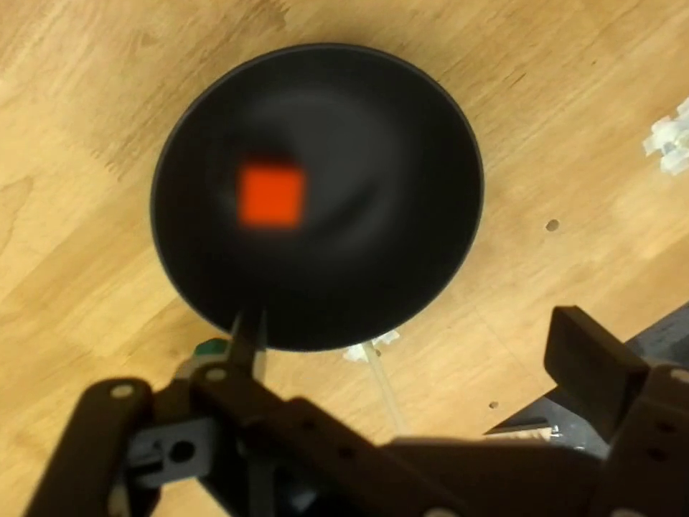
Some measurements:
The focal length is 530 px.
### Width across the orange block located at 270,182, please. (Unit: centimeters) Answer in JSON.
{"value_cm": 3.8}

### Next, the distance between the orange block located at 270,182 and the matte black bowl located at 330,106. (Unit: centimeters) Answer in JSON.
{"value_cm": 5.5}

